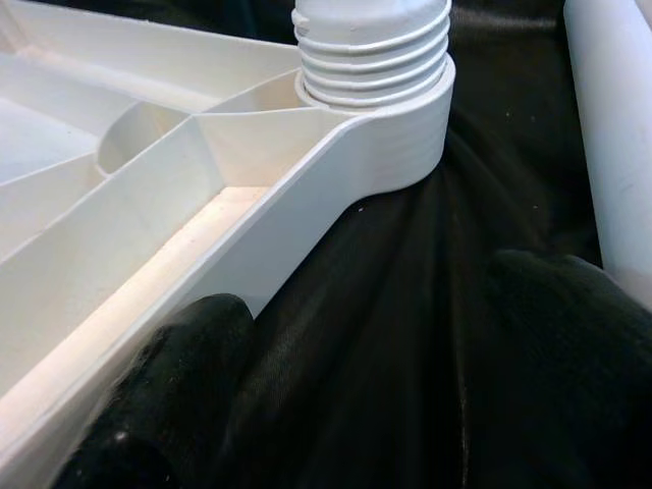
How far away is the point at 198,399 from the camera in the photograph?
0.069m

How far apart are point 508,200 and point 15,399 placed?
177mm

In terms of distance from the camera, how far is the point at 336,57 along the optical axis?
0.132 metres

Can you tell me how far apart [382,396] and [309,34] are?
0.112 metres

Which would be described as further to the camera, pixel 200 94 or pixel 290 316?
pixel 200 94

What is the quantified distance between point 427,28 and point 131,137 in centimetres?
13.6

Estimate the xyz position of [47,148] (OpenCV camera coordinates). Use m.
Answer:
(-0.156, -0.051, 0.230)

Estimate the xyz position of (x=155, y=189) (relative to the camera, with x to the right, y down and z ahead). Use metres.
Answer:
(-0.064, -0.018, 0.154)

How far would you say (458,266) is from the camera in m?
0.141

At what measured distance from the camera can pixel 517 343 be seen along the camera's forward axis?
0.087 meters

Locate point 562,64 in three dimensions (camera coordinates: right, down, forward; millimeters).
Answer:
(140, -103, 244)

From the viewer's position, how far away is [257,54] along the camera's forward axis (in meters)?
0.205

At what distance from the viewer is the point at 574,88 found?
22.1 centimetres

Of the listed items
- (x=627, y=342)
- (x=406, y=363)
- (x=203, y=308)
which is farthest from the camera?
(x=406, y=363)

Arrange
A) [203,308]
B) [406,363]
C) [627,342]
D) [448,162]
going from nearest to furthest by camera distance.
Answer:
[627,342], [203,308], [406,363], [448,162]

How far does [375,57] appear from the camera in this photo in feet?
0.421

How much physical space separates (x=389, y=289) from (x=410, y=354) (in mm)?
24

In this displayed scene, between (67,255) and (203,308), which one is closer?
(203,308)

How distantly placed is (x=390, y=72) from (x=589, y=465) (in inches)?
4.48

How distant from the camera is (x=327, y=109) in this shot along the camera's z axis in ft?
0.480

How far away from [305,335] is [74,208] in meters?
0.083

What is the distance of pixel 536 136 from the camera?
7.55 inches

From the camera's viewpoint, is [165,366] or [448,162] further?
[448,162]
